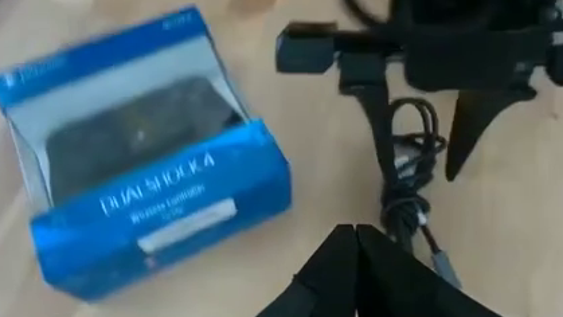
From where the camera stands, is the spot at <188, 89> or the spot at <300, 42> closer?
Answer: The spot at <300, 42>.
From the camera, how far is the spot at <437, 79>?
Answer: About 213 mm.
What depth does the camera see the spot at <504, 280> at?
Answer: About 322 mm.
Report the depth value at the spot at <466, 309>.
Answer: About 62 mm.
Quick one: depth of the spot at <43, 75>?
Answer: About 348 mm.
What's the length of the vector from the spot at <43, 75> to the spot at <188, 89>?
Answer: About 109 mm.
